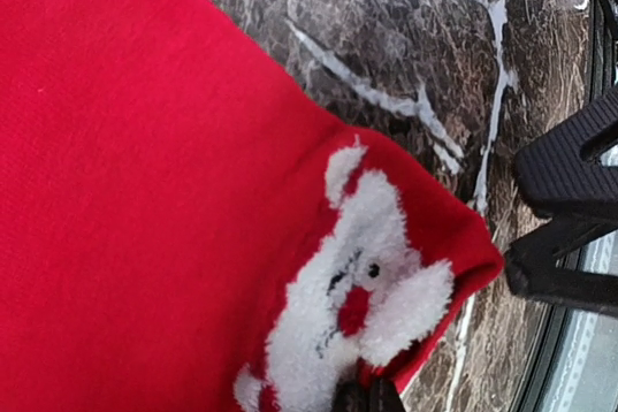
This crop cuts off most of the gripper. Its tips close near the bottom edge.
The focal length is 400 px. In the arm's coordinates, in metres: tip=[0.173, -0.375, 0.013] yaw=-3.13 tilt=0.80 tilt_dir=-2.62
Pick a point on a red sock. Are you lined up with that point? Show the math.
Red sock: at (215, 244)
Spot straight below the gripper: (367, 394)
Error right in the image ~ -0.035 m
Error up in the image ~ 0.044 m
Image right, in the arm's axes = (cos(yaw), sin(yaw)) = (cos(-3.13), sin(-3.13)) = (-1.000, -0.012)
Image up, in the arm's axes = (-sin(yaw), cos(yaw)) = (0.012, -1.000)
Move = error right * image right + error up * image up = -0.035 * (-1.000, -0.012) + 0.044 * (0.012, -1.000) = (0.036, -0.044) m
Target = tip + move = (0.173, -0.375) + (0.036, -0.044) = (0.209, -0.419) m
Distance to move = sqrt(0.036**2 + (-0.044)**2) = 0.057 m
Lined up (within 0.02 m)? 0.057 >= 0.02, so no
